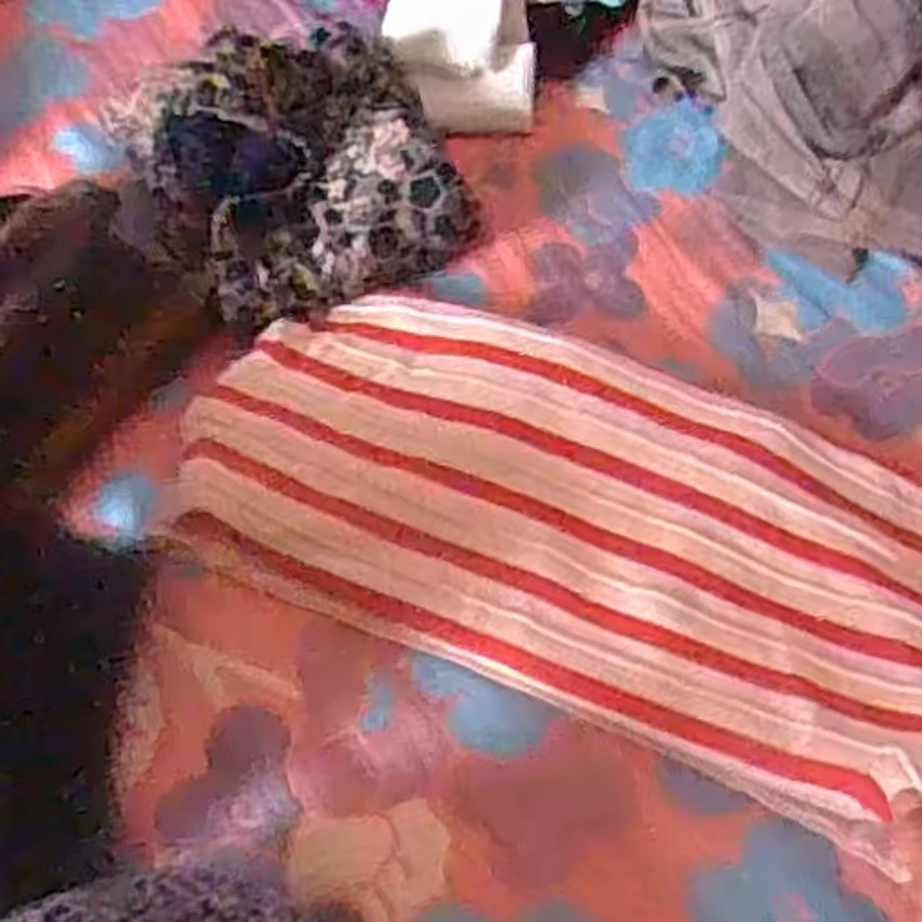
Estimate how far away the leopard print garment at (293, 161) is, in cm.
73.3
